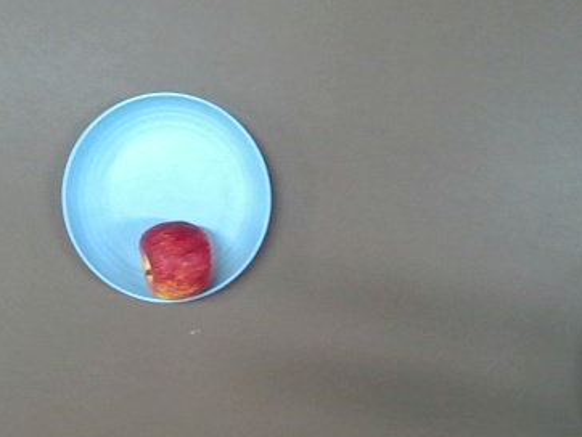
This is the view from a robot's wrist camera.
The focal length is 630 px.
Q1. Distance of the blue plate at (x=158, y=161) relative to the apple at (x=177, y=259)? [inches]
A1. Approximately 4.5 in

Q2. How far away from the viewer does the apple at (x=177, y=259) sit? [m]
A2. Approximately 0.544 m

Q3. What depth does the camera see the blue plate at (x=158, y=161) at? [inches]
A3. Approximately 23.9 in

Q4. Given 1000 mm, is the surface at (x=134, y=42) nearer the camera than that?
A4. Yes

